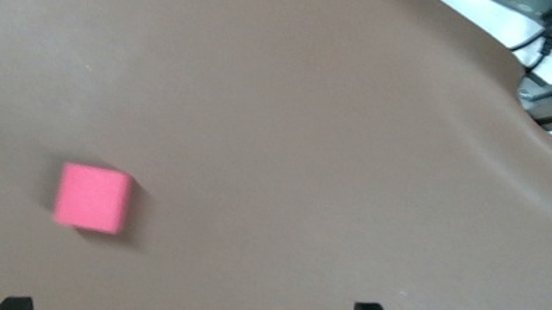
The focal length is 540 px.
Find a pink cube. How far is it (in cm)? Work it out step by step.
Position in the image: (91, 201)
Opposite edges: (59, 192), (127, 204)
Span in the image = sqrt((127 - 59)^2 + (204 - 192)^2) = 69 px
Actual span ≈ 6.7 cm
Distance = focal length * actual span / span in the image = 540 * 6.7 / 69 = 52.4 cm
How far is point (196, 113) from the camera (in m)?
0.610
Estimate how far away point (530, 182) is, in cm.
62.4
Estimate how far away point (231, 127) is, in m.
0.611
